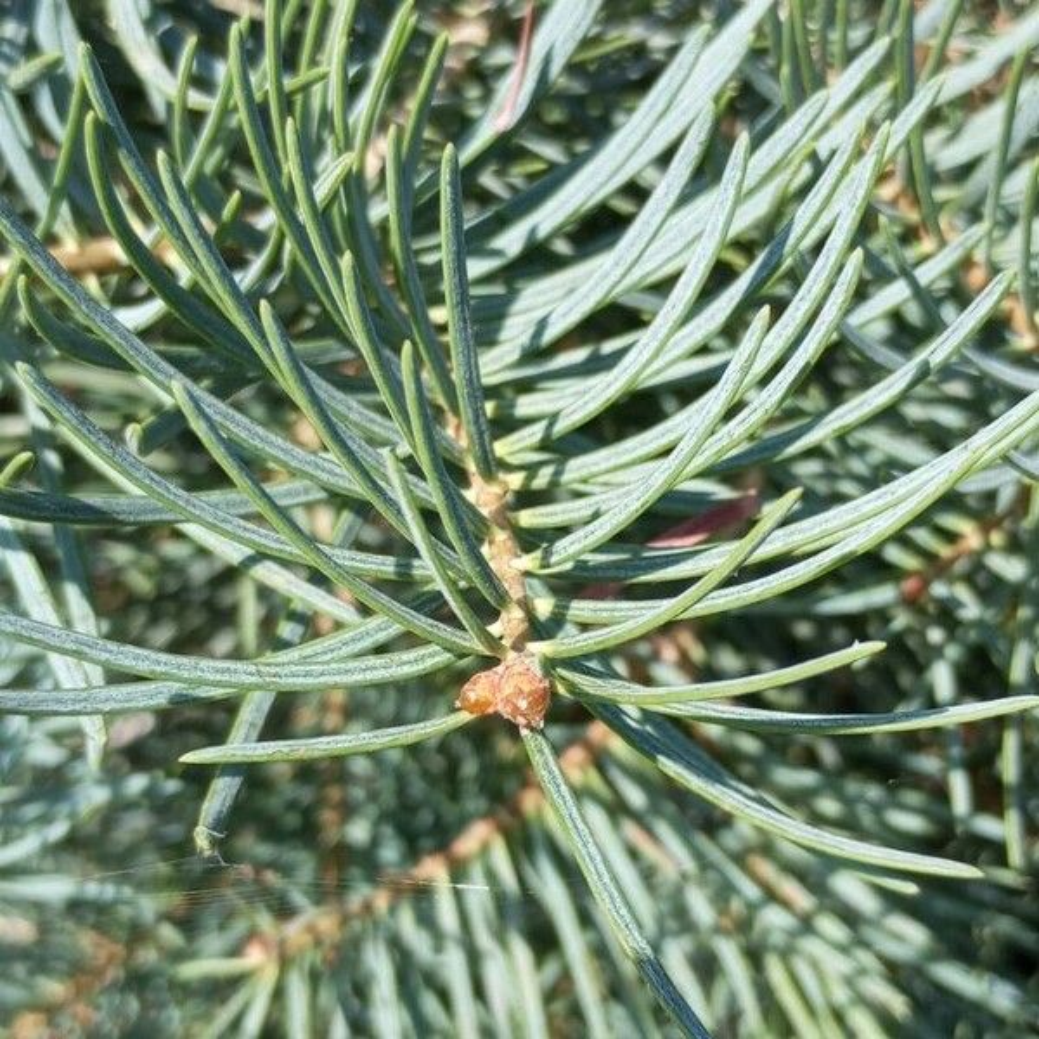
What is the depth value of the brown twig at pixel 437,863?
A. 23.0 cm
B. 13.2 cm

A

